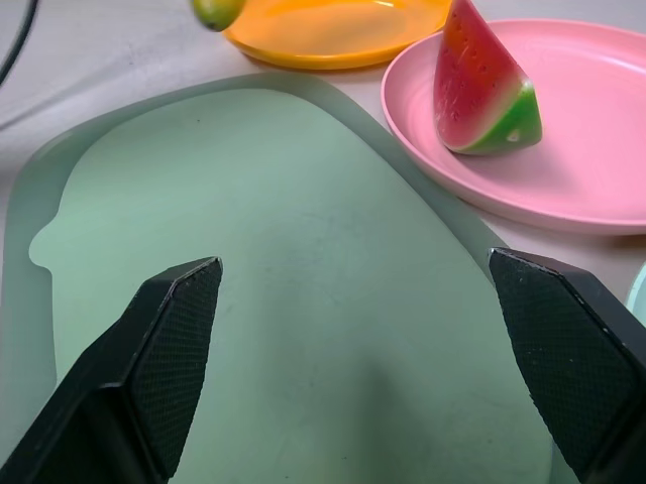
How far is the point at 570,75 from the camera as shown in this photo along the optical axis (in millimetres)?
271

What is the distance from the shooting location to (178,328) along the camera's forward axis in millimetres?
73

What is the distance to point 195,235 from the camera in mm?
206

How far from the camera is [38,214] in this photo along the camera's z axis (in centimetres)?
22.2

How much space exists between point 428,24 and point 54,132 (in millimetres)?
303

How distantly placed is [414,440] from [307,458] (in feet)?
0.122

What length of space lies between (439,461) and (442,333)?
4.8 centimetres

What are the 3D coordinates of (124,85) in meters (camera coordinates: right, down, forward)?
(-0.157, -0.128, 0.321)

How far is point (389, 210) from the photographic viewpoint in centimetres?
20.8

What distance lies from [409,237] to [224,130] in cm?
14.5

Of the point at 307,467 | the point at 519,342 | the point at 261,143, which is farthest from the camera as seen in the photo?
the point at 261,143

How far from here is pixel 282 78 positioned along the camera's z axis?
0.303 meters

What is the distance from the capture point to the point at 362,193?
0.714 feet

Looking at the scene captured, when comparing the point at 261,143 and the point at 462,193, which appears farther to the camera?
the point at 261,143

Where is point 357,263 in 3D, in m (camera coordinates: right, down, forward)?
(0.019, 0.010, 0.188)

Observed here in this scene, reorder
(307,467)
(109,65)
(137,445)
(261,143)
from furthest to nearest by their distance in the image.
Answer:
(109,65) → (261,143) → (307,467) → (137,445)

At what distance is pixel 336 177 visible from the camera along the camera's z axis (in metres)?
0.227

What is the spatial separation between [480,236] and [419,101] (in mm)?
115

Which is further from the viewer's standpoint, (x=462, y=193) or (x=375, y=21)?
(x=375, y=21)

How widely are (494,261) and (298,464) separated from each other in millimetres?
92

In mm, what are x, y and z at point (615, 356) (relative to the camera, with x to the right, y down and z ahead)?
(46, 18, 61)

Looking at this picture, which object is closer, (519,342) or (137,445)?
(137,445)

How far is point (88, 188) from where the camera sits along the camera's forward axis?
0.234 m
